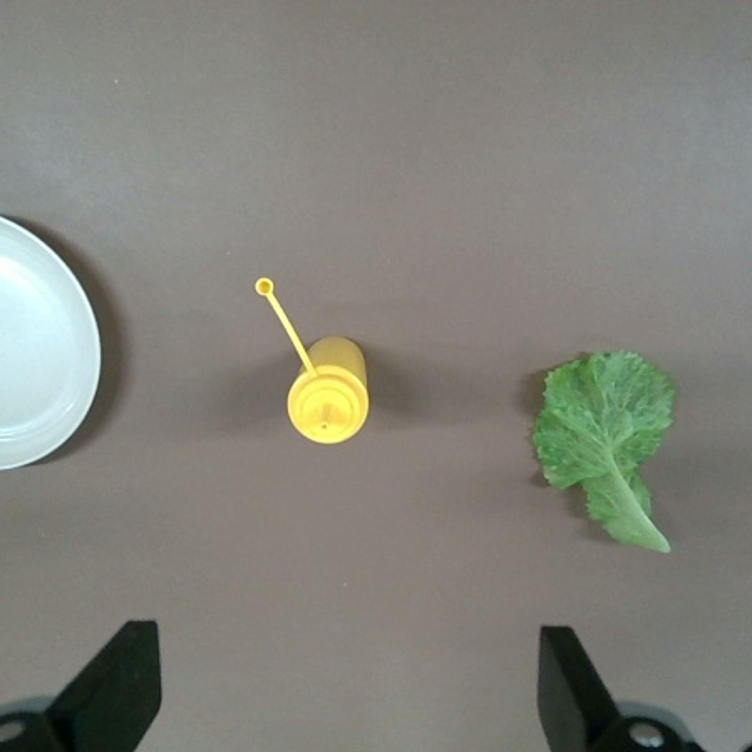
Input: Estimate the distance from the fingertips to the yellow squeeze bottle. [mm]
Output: ~219 millimeters.
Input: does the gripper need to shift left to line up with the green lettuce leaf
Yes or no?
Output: No.
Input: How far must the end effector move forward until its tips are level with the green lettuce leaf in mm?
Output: ~351 millimeters.
